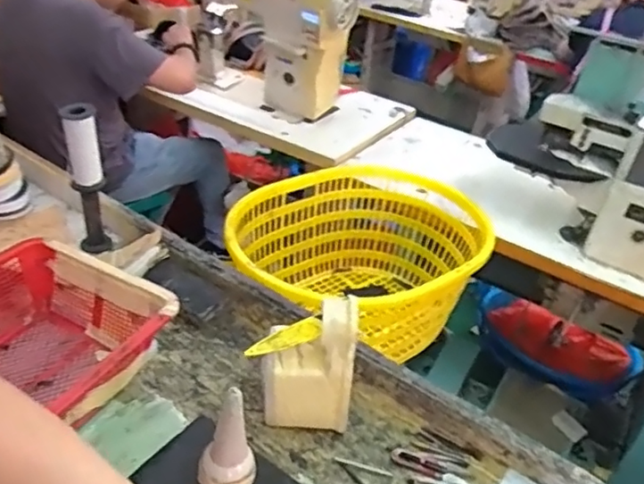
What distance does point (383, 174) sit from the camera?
5.133 ft

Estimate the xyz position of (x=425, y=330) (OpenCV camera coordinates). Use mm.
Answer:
(234, 202, 1347)

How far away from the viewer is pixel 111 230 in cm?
123.1

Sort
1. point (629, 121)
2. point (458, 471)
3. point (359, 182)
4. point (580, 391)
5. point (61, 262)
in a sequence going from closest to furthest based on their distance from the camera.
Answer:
point (458, 471), point (61, 262), point (629, 121), point (359, 182), point (580, 391)

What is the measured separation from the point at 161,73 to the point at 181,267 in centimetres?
69.3

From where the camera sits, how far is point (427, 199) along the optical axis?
1.557 meters

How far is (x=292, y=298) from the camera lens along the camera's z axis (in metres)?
1.076

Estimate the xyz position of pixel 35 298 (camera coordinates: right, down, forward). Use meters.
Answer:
(-0.517, 0.102, 1.068)

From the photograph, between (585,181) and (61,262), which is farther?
(585,181)

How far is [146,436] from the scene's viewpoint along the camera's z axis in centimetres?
85.5

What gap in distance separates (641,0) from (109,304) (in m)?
2.436

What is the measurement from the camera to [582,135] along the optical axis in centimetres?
139.1

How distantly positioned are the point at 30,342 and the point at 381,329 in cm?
61.1

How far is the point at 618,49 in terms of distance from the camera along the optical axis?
4.458 feet

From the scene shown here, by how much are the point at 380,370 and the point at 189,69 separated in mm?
1036

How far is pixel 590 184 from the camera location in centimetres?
142.3

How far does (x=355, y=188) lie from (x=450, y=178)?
1.575 feet

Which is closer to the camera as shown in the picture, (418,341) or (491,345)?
(418,341)

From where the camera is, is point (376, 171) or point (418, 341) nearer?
point (418, 341)

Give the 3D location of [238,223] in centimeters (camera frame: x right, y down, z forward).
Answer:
(-18.9, -4.1, 134.3)

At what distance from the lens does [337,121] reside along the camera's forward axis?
1.955 m

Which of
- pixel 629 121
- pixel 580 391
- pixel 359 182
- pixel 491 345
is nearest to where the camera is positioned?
pixel 629 121

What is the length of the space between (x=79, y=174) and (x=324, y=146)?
92.6 cm
